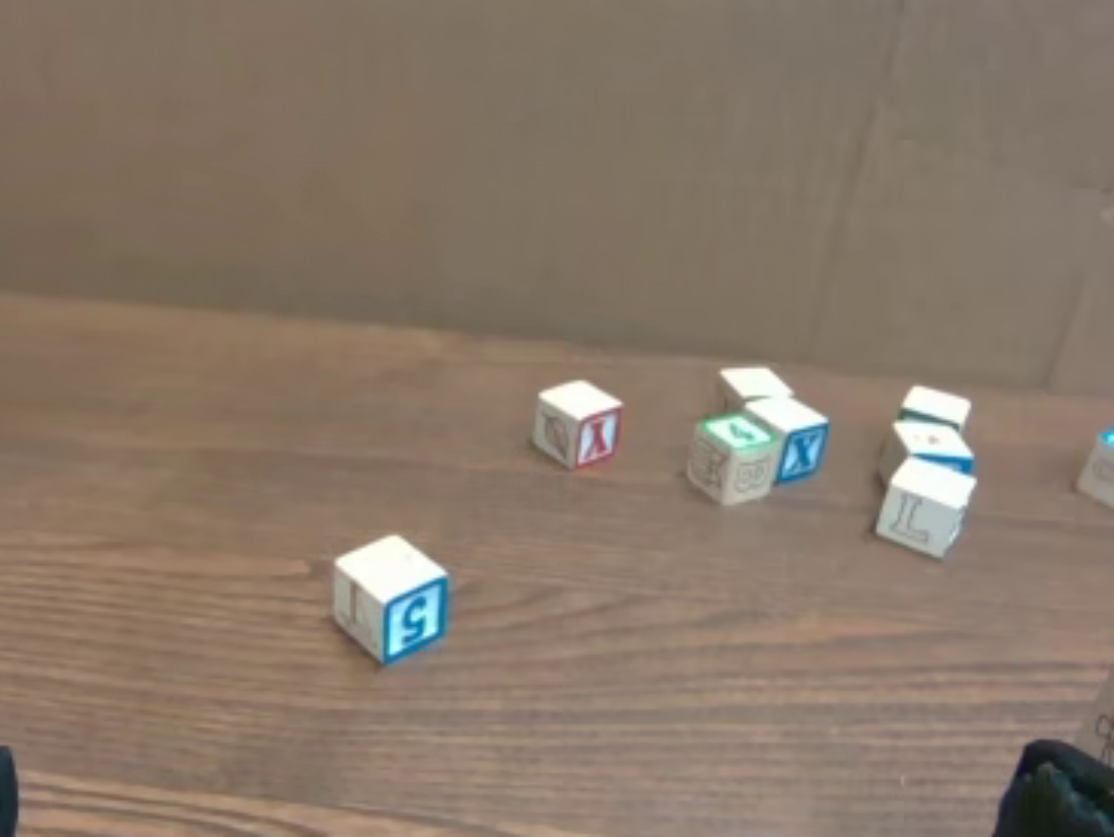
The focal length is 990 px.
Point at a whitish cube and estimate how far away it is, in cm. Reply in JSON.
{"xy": [732, 448], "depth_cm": 45.3}
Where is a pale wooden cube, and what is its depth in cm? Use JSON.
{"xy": [388, 582], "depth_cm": 35.1}
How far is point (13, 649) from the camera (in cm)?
35.2
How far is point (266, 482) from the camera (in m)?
0.459
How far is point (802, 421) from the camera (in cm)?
47.9
